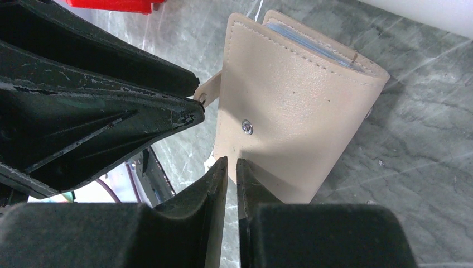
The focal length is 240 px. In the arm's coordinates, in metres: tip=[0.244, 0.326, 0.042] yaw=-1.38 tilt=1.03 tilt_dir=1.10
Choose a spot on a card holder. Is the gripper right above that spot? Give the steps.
Card holder: pixel (298, 97)
Spot straight below the gripper: (267, 152)
Gap right in the picture ≈ 0.043 m
Gap up in the picture ≈ 0.046 m
Picture right, in the arm's axes = (cos(yaw), sin(yaw)) = (cos(-1.38), sin(-1.38)) = (0.190, -0.982)
Picture up, in the arm's axes = (-sin(yaw), cos(yaw)) = (0.982, 0.190)
Move = gap right * picture right + gap up * picture up = 0.043 * (0.190, -0.982) + 0.046 * (0.982, 0.190) = (0.053, -0.033) m
New position = tip + move = (0.244, 0.326) + (0.053, -0.033) = (0.297, 0.293) m
Length of the move = sqrt(0.053^2 + (-0.033)^2) = 0.062 m
Lined up (within 0.02 m)? 0.062 >= 0.02, so no
